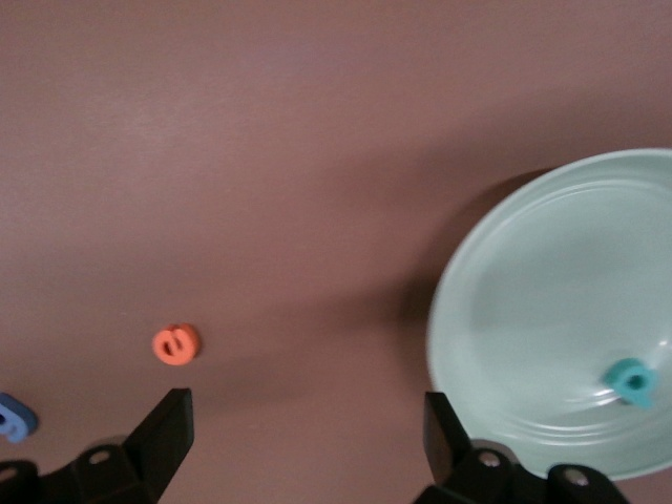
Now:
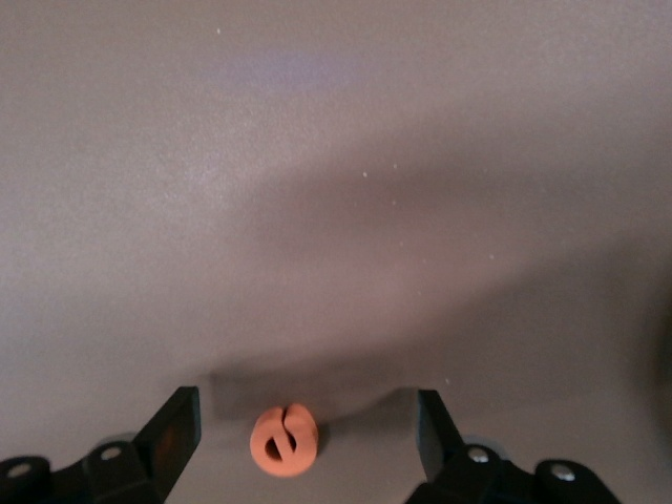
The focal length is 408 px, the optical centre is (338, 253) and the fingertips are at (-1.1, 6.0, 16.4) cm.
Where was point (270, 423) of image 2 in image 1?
[165, 332]
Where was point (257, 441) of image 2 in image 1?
[158, 342]
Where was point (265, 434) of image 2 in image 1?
[162, 338]
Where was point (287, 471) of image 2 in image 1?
[176, 362]
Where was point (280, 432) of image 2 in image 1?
[171, 338]
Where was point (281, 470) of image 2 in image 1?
[173, 361]
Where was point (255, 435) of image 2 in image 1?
[156, 338]
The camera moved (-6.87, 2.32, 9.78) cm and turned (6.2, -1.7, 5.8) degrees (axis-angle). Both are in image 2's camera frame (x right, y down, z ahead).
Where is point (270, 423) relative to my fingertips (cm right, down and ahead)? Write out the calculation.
In image 1: (165, 332)
Lens distortion: small
Without the rotation = (165, 332) rotated by (-6.2, 1.7, -5.8) degrees = (185, 395)
Parallax in x = 185 − 270 = -85 px
Pixels from centre = 185 − 338 = -153 px
Depth = (focal length × move right − pixels from centre × move ahead) / parallax = (408 × (-6.87) − (-153) × 9.78) / (-85) = (-2802.96 − (-1496.34)) / (-85) = -1306.62 / (-85) = 15.4 cm
Right of the camera = (x − centre x) × depth / focal length = (270 − 338) × 15.4 / 408 = -2.6 cm
Down from the camera = (y − centre y) × depth / focal length = (423 − 253) × 15.4 / 408 = 6.4 cm
Offset = (right, down, depth) − fingertips = (-2.6, 6.4, 15.4) − (-1.1, 6.0, 16.4) = (-1.5, 0.4, -1.0) cm
Between the fingers? yes
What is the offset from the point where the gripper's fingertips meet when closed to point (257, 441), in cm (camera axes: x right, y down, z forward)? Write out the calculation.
In image 1: (158, 342)
Lens distortion: small
Without the rotation = (158, 342) rotated by (-6.2, 1.7, -5.8) degrees = (179, 406)
Parallax in x = 179 − 257 = -78 px
Pixels from centre = 179 − 338 = -159 px
Depth = (focal length × move right − pixels from centre × move ahead) / parallax = (408 × (-6.87) − (-159) × 9.78) / (-78) = (-2802.96 − (-1555.02)) / (-78) = -1247.94 / (-78) = 16.0 cm
Right of the camera = (x − centre x) × depth / focal length = (257 − 338) × 16.0 / 408 = -3.2 cm
Down from the camera = (y − centre y) × depth / focal length = (441 − 253) × 16.0 / 408 = 7.4 cm
Offset = (right, down, depth) − fingertips = (-3.2, 7.4, 16.0) − (-1.1, 6.0, 16.4) = (-2.1, 1.4, -0.4) cm
Between the fingers? maybe
